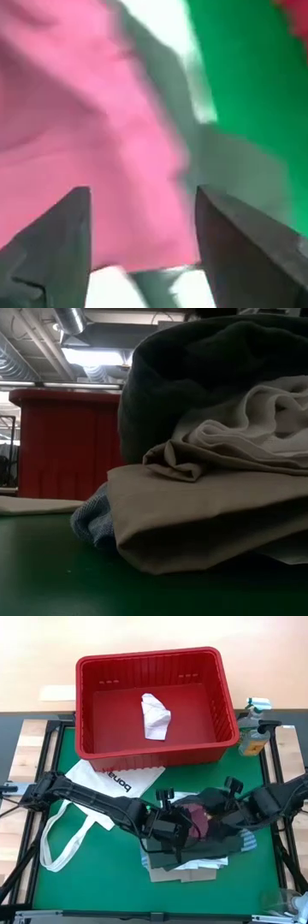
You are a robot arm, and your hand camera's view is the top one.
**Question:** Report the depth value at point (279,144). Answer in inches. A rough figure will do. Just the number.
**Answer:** 15

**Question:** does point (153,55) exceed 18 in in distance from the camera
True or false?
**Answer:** False

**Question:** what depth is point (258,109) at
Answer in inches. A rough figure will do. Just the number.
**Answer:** 14

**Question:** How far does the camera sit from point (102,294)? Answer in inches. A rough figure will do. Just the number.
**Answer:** 8

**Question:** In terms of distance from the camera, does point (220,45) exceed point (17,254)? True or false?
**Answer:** True

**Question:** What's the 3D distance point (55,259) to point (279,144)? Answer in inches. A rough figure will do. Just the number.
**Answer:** 13

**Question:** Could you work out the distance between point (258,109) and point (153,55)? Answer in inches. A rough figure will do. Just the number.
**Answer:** 7

